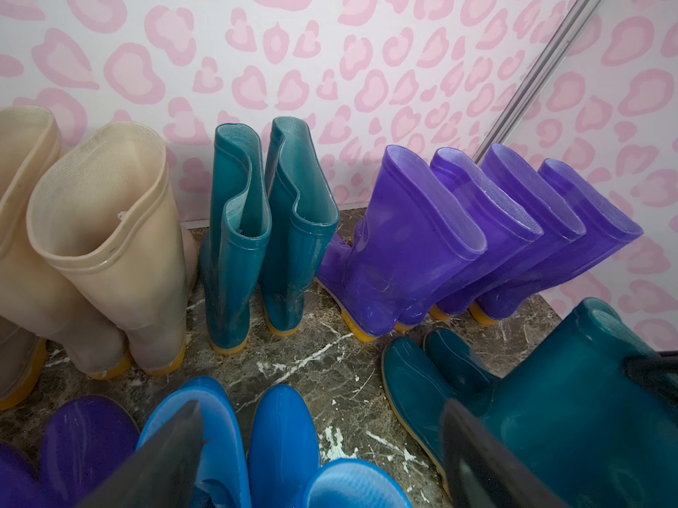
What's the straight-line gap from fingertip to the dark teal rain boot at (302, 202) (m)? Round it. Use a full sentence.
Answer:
The Euclidean distance from the gripper fingertips to the dark teal rain boot at (302, 202) is 0.19 m.
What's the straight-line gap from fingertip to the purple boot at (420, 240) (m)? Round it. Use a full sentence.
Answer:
The Euclidean distance from the gripper fingertips to the purple boot at (420, 240) is 0.26 m.
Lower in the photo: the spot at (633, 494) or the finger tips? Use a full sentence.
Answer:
The spot at (633, 494) is lower in the photo.
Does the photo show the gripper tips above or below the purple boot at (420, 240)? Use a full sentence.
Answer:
In the photo, the gripper tips are below the purple boot at (420, 240).
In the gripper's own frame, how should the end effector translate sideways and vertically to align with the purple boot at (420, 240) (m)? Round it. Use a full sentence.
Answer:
The alignment correction needed for the purple boot at (420, 240) in the gripper's own frame is 0.11 m to the right and 0.04 m down.
